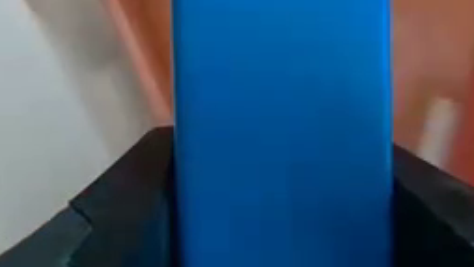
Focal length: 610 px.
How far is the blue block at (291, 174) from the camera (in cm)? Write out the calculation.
True span ≈ 2.6 cm
Edge pixels: (176, 175), (391, 174)
Span in the image = sqrt((391 - 176)^2 + (175 - 174)^2) = 215 px
Distance = focal length * true span / span in the image = 610 * 2.6 / 215 = 7.4 cm
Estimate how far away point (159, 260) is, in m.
0.08
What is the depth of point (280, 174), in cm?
7.1
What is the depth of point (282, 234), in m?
0.07
